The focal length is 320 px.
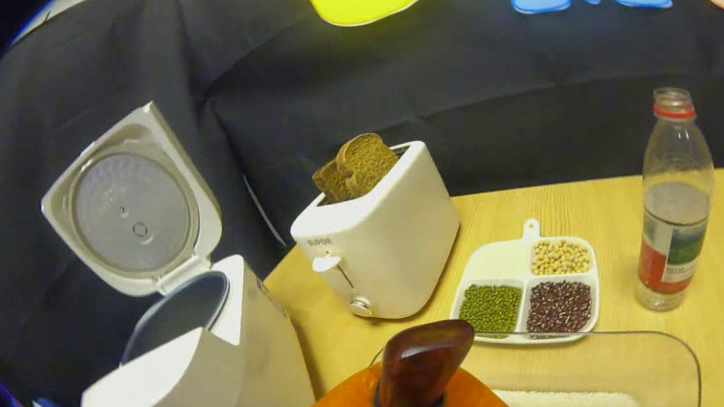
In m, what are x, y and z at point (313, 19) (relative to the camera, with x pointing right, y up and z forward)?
(-0.125, 0.470, 0.573)

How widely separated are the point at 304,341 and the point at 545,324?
321 millimetres

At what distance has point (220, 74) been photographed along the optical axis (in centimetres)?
74.9

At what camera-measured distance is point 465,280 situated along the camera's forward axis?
0.36 m

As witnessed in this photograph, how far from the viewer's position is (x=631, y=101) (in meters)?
0.35

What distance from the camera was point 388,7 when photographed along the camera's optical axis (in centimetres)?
49.0

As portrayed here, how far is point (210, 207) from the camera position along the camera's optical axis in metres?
0.36

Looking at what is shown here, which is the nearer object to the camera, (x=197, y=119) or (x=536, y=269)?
(x=536, y=269)

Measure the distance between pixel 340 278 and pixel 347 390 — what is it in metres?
0.22

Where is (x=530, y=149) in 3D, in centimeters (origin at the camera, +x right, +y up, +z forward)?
(30.8, 12.2, 50.9)

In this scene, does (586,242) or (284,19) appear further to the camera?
(284,19)

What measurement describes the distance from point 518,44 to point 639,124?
267mm

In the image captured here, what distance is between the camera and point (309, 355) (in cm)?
36.5

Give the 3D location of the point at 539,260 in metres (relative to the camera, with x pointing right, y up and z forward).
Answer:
(0.210, -0.073, 0.317)

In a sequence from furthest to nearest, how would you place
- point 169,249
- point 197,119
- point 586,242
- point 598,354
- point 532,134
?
point 197,119
point 532,134
point 169,249
point 586,242
point 598,354

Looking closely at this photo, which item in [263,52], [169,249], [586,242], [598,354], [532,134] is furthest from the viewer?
[263,52]

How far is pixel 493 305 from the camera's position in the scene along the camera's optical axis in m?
0.30

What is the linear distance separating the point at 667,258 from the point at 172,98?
1193 mm

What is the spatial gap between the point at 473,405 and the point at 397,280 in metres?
0.24

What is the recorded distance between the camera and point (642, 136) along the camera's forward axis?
0.36 meters

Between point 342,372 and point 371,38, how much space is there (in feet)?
2.12

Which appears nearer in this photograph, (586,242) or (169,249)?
(586,242)

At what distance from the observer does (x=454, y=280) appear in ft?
1.25
